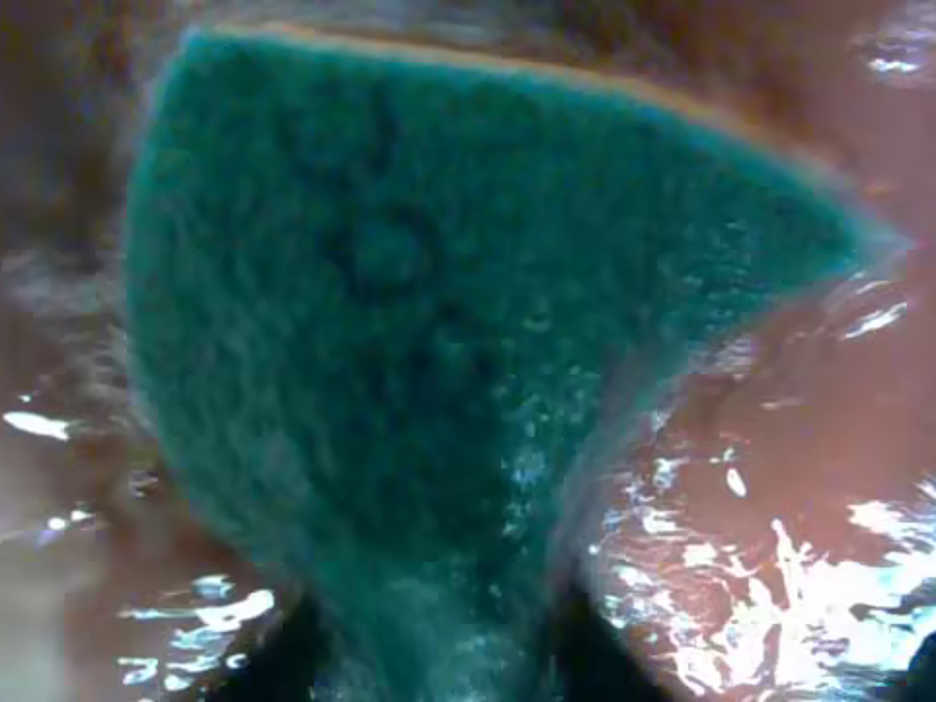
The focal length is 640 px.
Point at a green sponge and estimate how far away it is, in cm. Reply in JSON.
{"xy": [431, 227], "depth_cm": 7.2}
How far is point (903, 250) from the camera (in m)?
0.084
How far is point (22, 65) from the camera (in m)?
0.065
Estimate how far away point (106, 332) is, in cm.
7.7
